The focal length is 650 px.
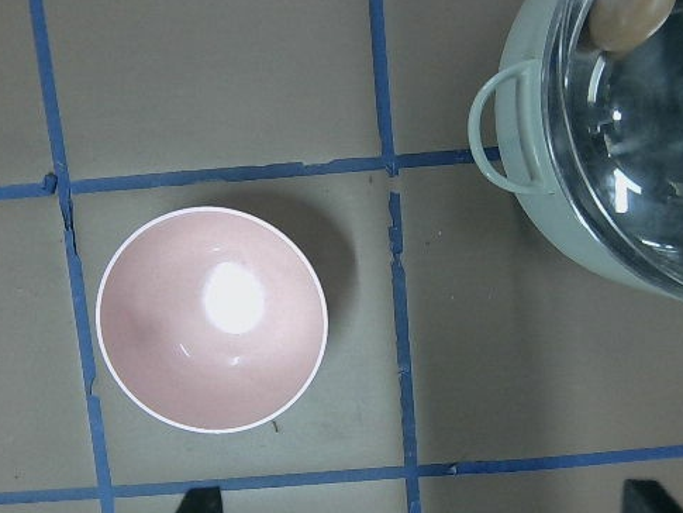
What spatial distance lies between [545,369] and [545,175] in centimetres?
19.5

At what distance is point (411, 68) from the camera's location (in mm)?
462

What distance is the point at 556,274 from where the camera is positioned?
1.557ft

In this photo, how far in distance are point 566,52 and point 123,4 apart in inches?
12.10

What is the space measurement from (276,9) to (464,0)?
0.131m

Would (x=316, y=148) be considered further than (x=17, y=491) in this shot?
No

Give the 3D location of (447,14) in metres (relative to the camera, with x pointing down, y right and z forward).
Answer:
(-0.168, 0.074, 0.456)

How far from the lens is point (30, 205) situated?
48.8 centimetres

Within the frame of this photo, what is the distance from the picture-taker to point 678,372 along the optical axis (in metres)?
0.479

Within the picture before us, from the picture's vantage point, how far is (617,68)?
0.413 metres

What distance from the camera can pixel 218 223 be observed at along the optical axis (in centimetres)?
43.5

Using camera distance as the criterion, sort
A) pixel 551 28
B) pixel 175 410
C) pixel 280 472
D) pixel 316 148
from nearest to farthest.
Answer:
pixel 551 28, pixel 175 410, pixel 316 148, pixel 280 472

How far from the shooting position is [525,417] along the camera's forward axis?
48.9 cm

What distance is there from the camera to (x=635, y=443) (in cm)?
48.8

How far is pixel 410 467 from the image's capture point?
1.636ft

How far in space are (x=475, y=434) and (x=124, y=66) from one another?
1.222 feet

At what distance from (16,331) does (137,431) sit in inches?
4.64

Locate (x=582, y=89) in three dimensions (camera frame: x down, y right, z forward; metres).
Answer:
(-0.104, 0.150, 0.404)

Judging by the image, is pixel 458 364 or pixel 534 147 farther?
pixel 458 364

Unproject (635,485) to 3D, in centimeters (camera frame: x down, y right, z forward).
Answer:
(4.9, 6.3, 13.7)

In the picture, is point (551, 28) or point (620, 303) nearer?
point (551, 28)

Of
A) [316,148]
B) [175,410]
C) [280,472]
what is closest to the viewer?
[175,410]

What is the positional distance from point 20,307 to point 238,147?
20.5cm
